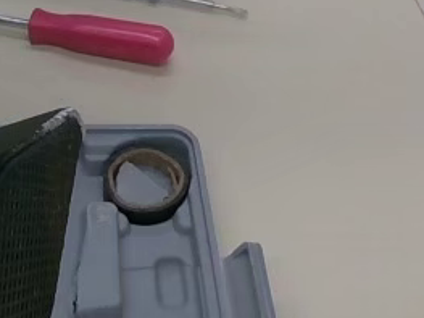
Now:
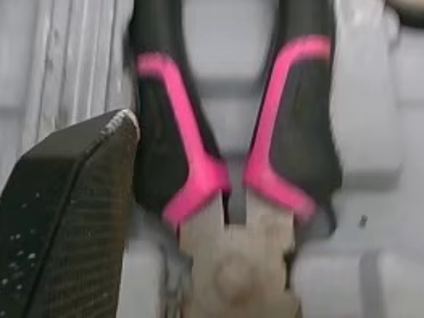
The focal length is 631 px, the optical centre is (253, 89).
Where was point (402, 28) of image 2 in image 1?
[130, 224]
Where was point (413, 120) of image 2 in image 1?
[133, 278]
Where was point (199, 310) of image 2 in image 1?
out of view
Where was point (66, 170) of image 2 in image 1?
on the gripper
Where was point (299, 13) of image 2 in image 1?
hidden
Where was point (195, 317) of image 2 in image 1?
out of view
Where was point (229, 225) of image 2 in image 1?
out of view
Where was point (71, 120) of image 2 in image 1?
out of view
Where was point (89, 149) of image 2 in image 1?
on the gripper
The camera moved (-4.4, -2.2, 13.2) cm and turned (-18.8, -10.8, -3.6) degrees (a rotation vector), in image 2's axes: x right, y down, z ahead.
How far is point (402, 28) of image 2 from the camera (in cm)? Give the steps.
In image 1: (130, 224)
Lens distortion: small
With the camera's turn undone = (130, 224) rotated by (18.8, 10.8, 3.6) degrees = (251, 10)
Parallax in x = 251 - 402 = -151 px
Pixels from centre = 251 - 253 = -2 px
Depth = (focal length * move right - pixels from centre * move ahead) / parallax = (631 * (-4.4) - (-2) * 13.2) / (-151) = (-2776.4 - (-26.4)) / (-151) = -2750 / (-151) = 18.2 cm
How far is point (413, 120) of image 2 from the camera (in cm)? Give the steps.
In image 1: (133, 278)
Lens distortion: small
With the camera's turn undone = (133, 278) rotated by (18.8, 10.8, 3.6) degrees = (252, 60)
Parallax in x = 252 - 413 = -161 px
Pixels from centre = 252 - 253 = -1 px
Depth = (focal length * move right - pixels from centre * move ahead) / parallax = (631 * (-4.4) - (-1) * 13.2) / (-161) = (-2776.4 - (-13.2)) / (-161) = -2763.2 / (-161) = 17.2 cm
